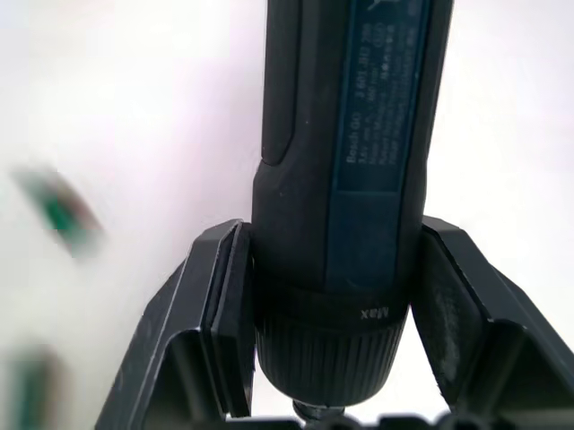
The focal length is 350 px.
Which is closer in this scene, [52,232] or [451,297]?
[451,297]

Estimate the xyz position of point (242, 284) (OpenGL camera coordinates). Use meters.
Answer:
(-0.009, -0.014, -0.066)

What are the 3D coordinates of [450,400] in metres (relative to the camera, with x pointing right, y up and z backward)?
(0.032, -0.037, -0.068)

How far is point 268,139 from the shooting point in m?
0.071

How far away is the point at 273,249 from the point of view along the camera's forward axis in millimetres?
74

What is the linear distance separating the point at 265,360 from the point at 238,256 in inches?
1.42

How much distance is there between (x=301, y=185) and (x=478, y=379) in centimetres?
4.7

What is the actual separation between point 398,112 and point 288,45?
0.023m

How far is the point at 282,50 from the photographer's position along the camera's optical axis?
64 mm

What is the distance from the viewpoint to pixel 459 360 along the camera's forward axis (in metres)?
0.064

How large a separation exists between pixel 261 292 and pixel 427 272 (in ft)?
0.122

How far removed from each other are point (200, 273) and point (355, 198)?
32 millimetres

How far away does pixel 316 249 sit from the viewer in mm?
69

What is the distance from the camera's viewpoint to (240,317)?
6.2cm

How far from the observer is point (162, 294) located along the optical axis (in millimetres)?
64

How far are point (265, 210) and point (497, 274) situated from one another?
0.047m

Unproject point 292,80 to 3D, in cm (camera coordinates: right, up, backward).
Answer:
(0.1, 2.4, -6.3)

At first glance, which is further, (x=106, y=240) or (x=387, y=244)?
(x=106, y=240)

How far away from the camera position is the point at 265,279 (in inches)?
3.10

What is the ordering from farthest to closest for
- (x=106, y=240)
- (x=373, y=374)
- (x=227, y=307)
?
1. (x=106, y=240)
2. (x=373, y=374)
3. (x=227, y=307)

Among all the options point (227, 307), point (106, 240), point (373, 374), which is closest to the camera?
point (227, 307)

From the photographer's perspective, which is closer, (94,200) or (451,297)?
(451,297)

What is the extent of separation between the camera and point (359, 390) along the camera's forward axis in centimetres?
8.5
